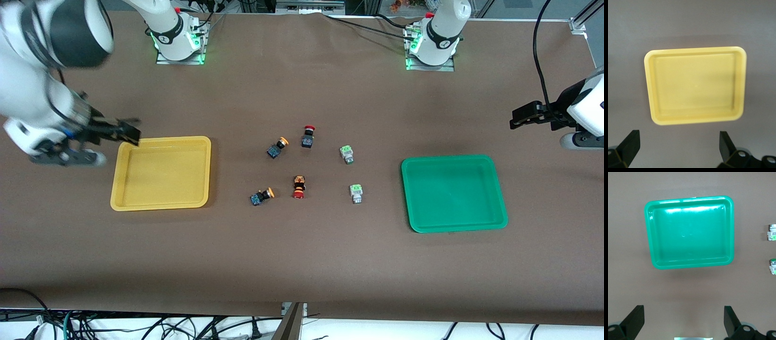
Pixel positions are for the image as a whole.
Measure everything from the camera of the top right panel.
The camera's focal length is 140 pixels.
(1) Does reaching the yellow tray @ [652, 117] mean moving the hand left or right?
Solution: left
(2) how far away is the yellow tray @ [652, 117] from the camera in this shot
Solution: 48 cm
